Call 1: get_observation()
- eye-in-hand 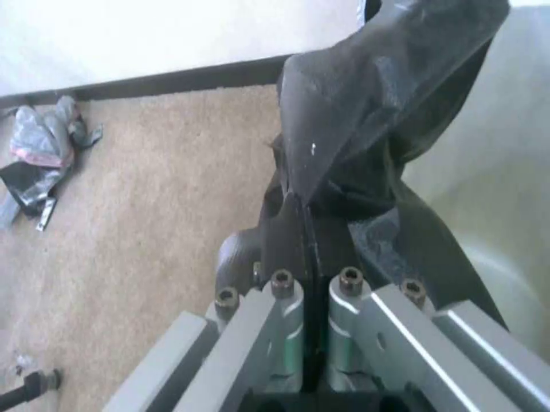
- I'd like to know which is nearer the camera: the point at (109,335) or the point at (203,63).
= point at (109,335)
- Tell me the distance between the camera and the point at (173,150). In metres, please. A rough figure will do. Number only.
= 0.70
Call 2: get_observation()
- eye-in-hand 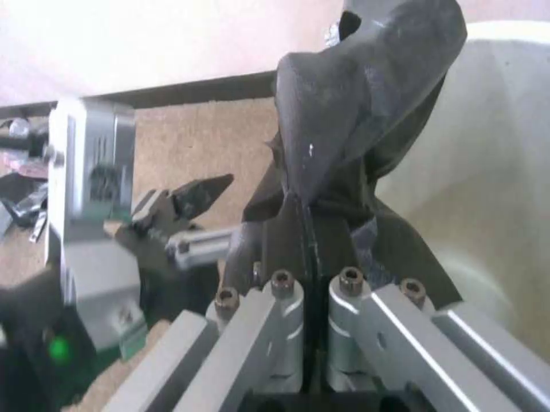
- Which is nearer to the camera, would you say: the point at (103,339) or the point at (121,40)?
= point at (103,339)
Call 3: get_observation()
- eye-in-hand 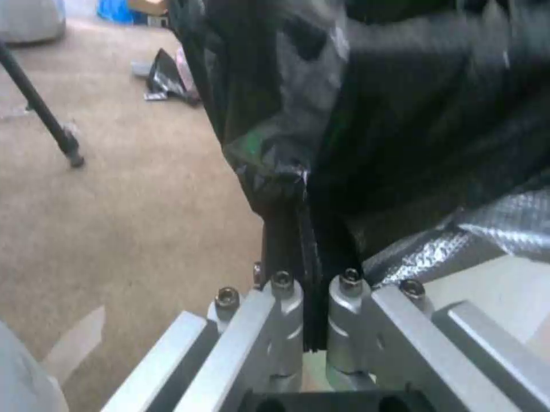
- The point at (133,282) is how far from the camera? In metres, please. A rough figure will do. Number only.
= 0.52
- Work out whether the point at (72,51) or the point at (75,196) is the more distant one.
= point at (72,51)
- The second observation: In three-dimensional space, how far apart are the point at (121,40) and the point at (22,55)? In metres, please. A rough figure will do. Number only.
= 0.44
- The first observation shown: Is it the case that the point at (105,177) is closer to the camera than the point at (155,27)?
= No
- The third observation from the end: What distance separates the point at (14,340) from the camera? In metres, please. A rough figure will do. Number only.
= 0.70
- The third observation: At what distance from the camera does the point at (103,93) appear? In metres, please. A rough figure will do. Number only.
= 0.98
